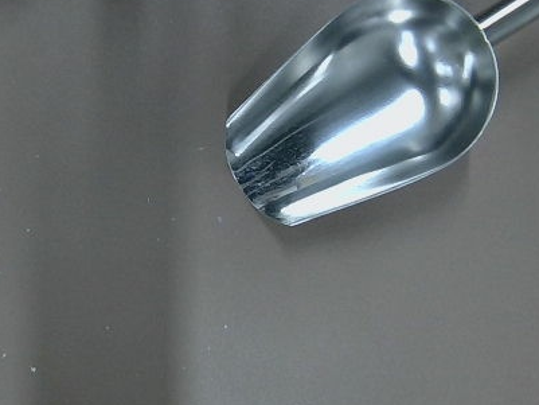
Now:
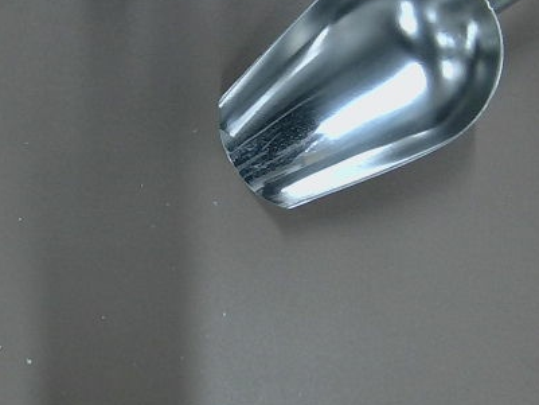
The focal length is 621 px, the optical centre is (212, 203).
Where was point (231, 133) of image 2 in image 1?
[237, 153]
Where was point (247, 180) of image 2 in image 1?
[251, 198]
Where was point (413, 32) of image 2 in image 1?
[412, 61]
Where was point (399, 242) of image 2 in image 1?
[395, 261]
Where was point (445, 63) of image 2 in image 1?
[443, 91]
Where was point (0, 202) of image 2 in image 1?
[9, 213]
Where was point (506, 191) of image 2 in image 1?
[497, 214]
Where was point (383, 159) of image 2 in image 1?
[382, 181]
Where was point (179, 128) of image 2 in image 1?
[185, 146]
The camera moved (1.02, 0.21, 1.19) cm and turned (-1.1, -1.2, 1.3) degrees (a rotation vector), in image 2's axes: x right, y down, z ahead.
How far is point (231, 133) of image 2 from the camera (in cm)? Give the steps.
In image 1: (237, 153)
Lens distortion: small
With the camera's turn undone = (237, 153) rotated by (1.1, 1.2, -1.3) degrees = (249, 140)
Disparity in x = 249 - 231 = 18 px
Pixels from centre = 249 - 212 = 37 px
Depth = (focal length × move right - pixels from centre × move ahead) / disparity = (621 × 1.02 - 37 × 1.19) / 18 = (633.42 - 44.03) / 18 = 589.39 / 18 = 32.7 cm
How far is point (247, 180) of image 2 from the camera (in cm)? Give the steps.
In image 1: (251, 198)
Lens distortion: small
With the camera's turn undone = (251, 198) rotated by (1.1, 1.2, -1.3) degrees = (264, 185)
Disparity in x = 264 - 247 = 17 px
Pixels from centre = 264 - 212 = 52 px
Depth = (focal length × move right - pixels from centre × move ahead) / disparity = (621 × 1.02 - 52 × 1.19) / 17 = (633.42 - 61.88) / 17 = 571.54 / 17 = 33.6 cm
